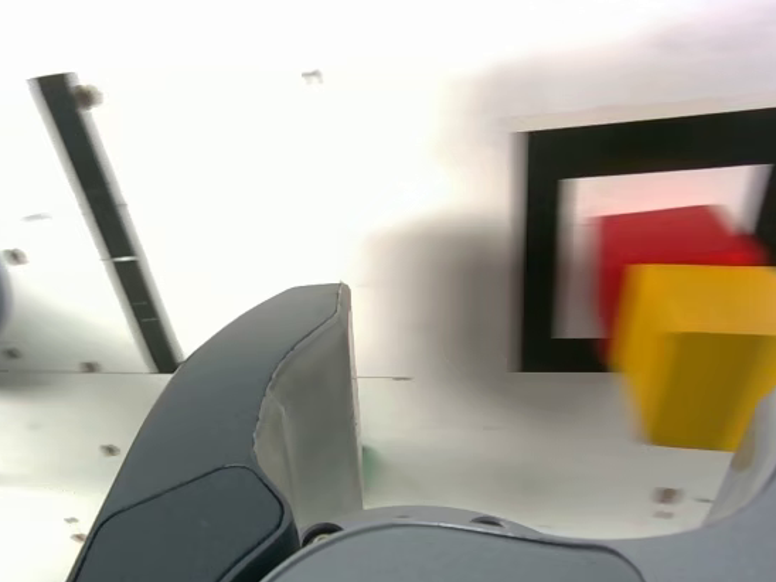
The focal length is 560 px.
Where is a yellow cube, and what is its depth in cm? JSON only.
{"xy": [707, 336], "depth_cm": 13.7}
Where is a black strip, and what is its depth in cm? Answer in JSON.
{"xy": [78, 138], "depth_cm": 23.5}
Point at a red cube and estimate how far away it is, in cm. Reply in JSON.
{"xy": [691, 234], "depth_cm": 18.4}
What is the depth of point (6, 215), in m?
0.27
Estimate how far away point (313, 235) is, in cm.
23.7
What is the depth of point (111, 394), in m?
0.32
